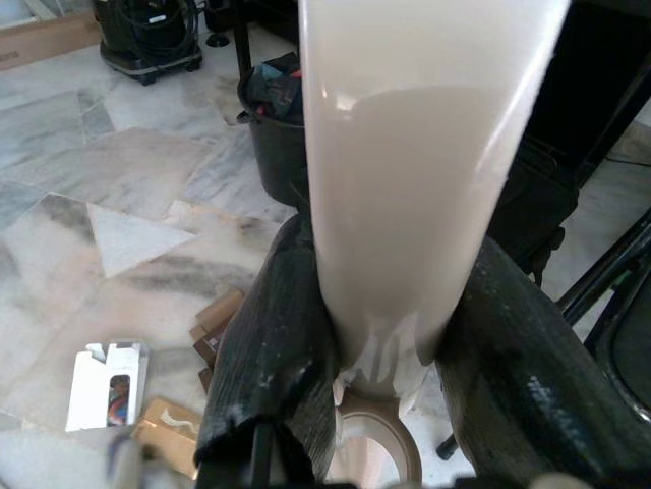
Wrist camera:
> For the spot at column 131, row 467 and the spot at column 449, row 126, how much farther from the camera is the first? Use cm. Digits only.
62.1
> Distance, the spot at column 625, row 387 to the spot at column 131, row 467? Use cm. Digits only.
72.4
> whether the spot at column 625, row 387 is farther from the viewer than the spot at column 402, row 130
Reply YES or NO.
YES
> From the camera, how far is the spot at column 380, row 189? Use cm. Digits only.
8.1
> Need depth of the spot at column 369, row 48 from the camera. Use cm. Digits only.
6.7
> Depth reading at the spot at column 274, row 459? Use cm. Digits only.
8.1
